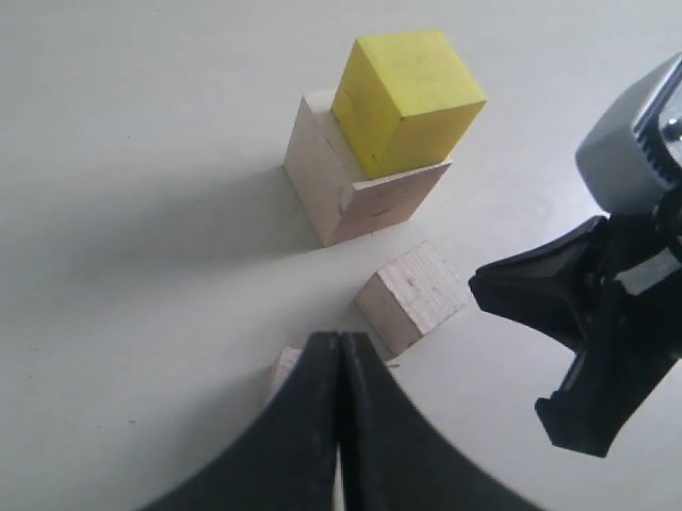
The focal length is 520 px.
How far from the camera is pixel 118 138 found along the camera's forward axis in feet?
1.28

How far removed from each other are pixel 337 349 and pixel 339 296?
273 millimetres

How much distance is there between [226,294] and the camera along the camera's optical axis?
1.164 ft

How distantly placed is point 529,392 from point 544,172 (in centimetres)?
21.3

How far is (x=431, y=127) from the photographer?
30.3cm

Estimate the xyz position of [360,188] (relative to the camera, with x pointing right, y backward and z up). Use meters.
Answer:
(0.013, -0.328, 0.027)

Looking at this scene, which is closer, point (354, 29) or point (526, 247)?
point (526, 247)

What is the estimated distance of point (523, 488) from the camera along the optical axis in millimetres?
347

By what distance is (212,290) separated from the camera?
353 mm

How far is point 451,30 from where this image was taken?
1.842 feet

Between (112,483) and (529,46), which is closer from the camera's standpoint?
(112,483)

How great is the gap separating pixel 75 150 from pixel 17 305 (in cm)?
11.8

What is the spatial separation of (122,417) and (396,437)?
0.27m

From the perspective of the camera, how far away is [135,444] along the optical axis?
298 millimetres

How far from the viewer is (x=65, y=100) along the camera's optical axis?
39.3cm

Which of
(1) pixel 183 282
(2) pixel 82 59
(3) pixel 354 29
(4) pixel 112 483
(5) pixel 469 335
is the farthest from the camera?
(3) pixel 354 29

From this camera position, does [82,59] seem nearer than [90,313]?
No

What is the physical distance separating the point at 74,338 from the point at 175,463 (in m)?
0.10

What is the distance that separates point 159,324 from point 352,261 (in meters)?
0.14

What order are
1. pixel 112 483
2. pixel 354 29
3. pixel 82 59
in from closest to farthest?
pixel 112 483
pixel 82 59
pixel 354 29

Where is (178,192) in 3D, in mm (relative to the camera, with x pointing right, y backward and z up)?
(-117, -382, 29)

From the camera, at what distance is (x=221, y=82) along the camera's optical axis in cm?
44.3

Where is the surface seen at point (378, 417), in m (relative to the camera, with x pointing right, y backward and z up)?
(0.006, -0.081, -0.029)
